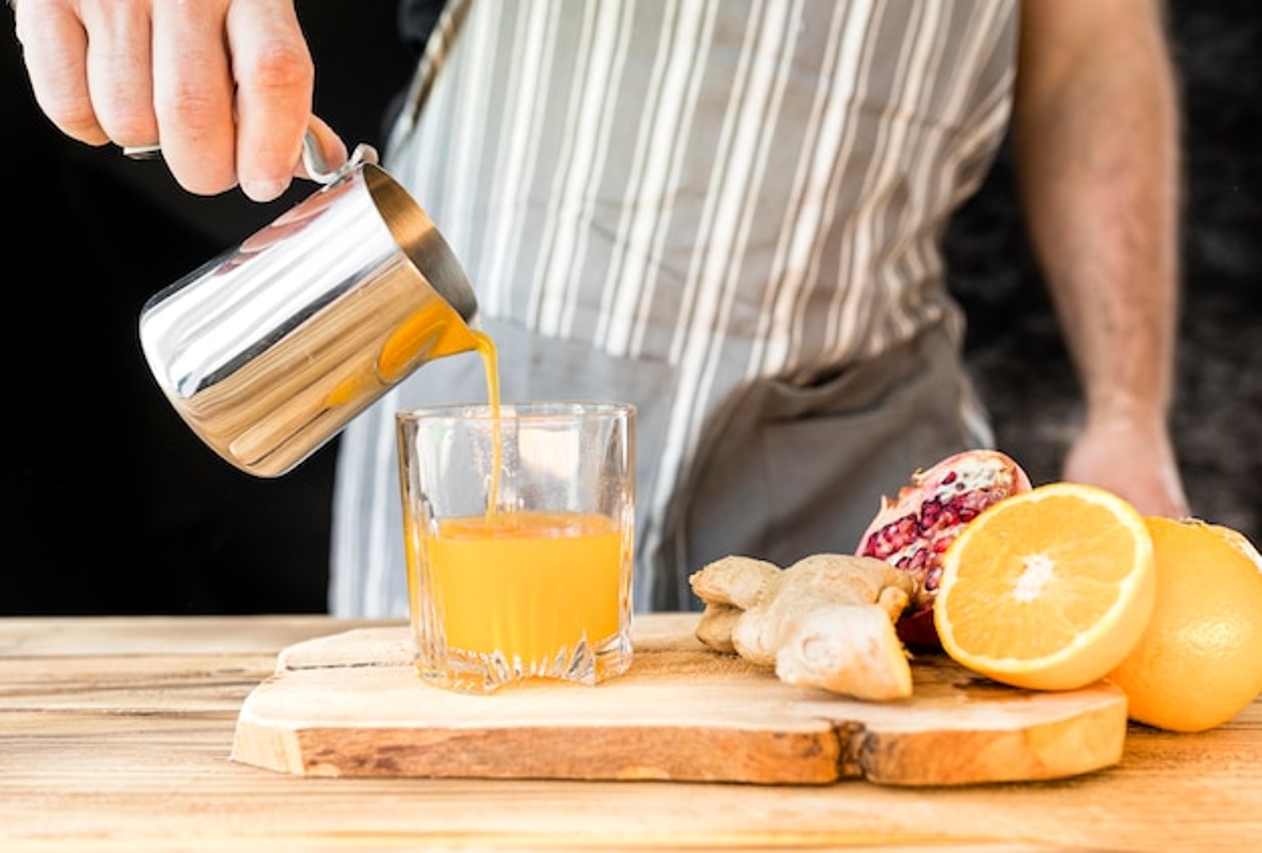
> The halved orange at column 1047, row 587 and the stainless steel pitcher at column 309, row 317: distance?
26.6 centimeters
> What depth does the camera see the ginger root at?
74.6 centimeters
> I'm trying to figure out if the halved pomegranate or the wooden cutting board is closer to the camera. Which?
the wooden cutting board
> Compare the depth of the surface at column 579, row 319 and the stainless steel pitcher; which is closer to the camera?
the stainless steel pitcher
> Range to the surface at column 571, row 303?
106.1 centimeters
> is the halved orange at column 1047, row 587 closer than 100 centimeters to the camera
yes
